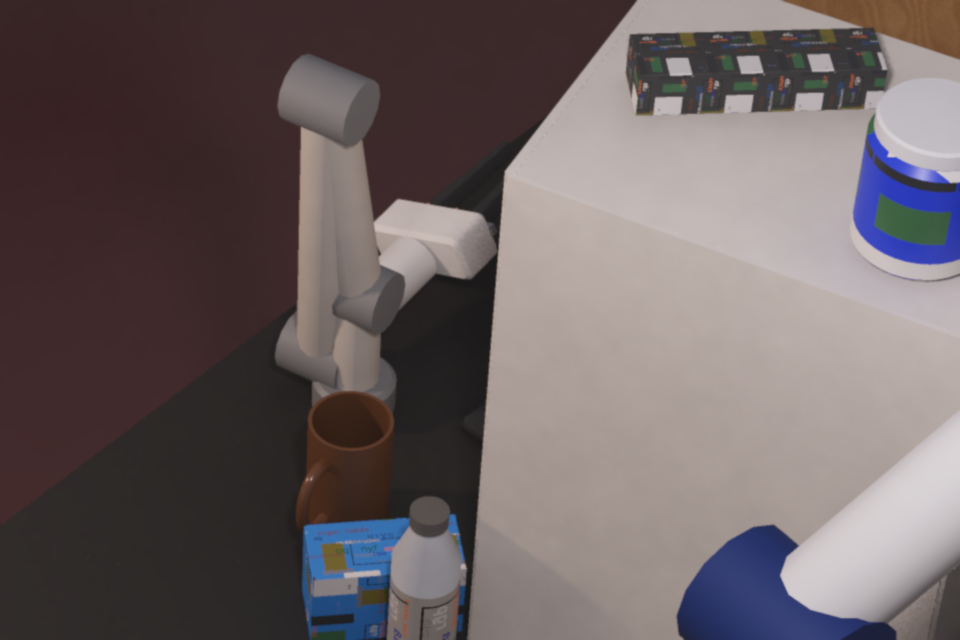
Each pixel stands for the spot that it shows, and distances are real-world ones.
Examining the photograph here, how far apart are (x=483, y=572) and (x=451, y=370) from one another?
34.7 centimetres

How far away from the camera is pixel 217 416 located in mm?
2767

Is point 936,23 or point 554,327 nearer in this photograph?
point 554,327

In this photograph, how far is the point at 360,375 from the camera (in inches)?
107.68

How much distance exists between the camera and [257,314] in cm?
389.2

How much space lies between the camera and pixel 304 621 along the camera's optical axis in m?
2.603

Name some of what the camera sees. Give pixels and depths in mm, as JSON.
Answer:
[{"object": "box", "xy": [755, 71], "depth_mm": 2292}]

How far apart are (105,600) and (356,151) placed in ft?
1.349

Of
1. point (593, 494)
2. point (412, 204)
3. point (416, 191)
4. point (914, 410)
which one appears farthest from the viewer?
point (416, 191)

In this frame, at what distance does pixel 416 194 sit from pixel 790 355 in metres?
1.868

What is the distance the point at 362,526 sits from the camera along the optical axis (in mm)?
2581

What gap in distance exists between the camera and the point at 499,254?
2.304 metres

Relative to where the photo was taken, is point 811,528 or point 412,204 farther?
point 412,204

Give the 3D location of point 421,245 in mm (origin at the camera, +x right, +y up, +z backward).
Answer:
(-50, 64, -2815)

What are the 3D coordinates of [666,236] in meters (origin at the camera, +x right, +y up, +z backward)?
(0.125, 0.056, -2.217)

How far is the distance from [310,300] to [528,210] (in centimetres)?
45.6

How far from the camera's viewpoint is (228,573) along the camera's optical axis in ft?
8.649

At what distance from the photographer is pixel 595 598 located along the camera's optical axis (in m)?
2.472
